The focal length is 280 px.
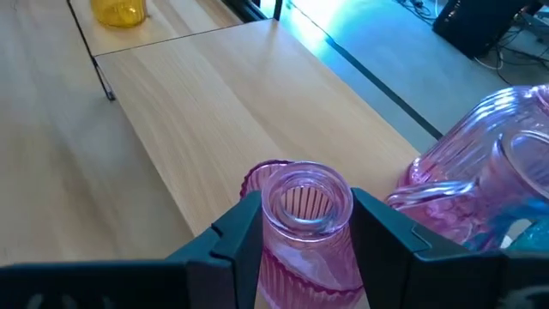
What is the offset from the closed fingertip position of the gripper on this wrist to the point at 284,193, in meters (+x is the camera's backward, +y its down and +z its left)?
(-0.001, -0.003, 0.009)

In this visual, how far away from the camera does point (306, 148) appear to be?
22.7cm

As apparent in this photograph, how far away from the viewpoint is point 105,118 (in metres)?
0.258

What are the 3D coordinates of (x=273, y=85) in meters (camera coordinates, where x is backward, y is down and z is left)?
(-0.262, -0.065, 0.006)

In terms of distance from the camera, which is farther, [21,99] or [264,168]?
[21,99]

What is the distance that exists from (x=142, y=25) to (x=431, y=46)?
8.150 ft

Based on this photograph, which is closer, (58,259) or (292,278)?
(292,278)

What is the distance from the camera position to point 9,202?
0.201m

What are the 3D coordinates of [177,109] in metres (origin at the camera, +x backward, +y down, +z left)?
(-0.223, -0.036, 0.082)

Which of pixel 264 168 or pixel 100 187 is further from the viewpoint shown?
pixel 100 187

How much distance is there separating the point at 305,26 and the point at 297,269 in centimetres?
224.5

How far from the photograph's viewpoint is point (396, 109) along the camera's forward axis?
1713mm

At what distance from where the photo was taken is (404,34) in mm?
2283

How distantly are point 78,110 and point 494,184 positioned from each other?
31.5 centimetres

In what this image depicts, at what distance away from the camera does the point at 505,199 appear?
107mm

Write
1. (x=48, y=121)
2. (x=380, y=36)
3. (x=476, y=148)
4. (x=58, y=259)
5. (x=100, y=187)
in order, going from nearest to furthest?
(x=476, y=148)
(x=58, y=259)
(x=100, y=187)
(x=48, y=121)
(x=380, y=36)

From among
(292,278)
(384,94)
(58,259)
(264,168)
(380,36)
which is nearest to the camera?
(292,278)

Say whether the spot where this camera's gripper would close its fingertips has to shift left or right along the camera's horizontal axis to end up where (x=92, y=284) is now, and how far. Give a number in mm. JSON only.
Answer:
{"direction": "left", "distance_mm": 35}

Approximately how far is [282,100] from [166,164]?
115 mm

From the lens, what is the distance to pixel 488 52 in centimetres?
234.5

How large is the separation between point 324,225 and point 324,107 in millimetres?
175

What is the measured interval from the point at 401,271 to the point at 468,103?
2.273m

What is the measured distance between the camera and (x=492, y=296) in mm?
40

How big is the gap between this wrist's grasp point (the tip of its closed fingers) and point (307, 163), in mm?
15

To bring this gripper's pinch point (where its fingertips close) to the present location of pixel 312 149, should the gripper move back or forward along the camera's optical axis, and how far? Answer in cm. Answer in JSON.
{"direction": "forward", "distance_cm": 11.9}

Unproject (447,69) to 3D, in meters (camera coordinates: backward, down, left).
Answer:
(-2.111, -0.654, -1.278)

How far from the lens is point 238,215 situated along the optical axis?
81mm
